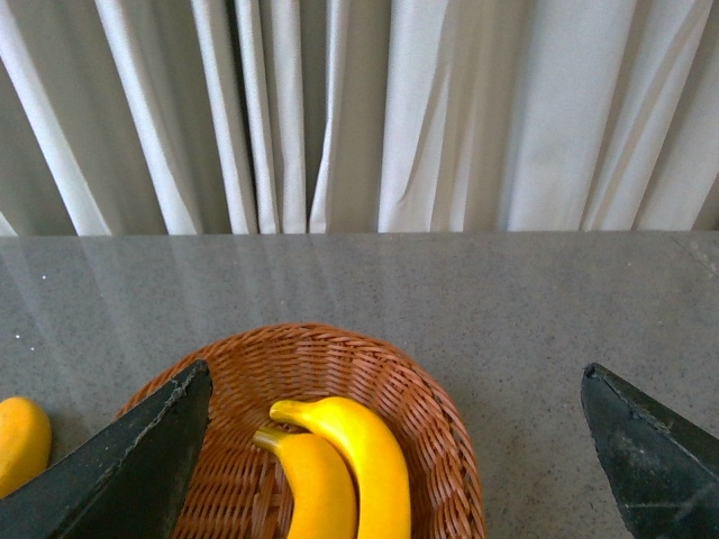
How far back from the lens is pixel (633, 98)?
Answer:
Approx. 51.9 centimetres.
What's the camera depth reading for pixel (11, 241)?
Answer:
Approx. 64.9 centimetres.
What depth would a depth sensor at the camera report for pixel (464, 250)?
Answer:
Approx. 60.5 centimetres.
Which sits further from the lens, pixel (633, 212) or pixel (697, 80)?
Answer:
Pixel (633, 212).
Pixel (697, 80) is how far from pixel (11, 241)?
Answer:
Approx. 92.9 centimetres.
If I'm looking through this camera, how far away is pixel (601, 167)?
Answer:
Approx. 57.8 centimetres.
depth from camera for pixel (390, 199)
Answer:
Approx. 60.8 centimetres.
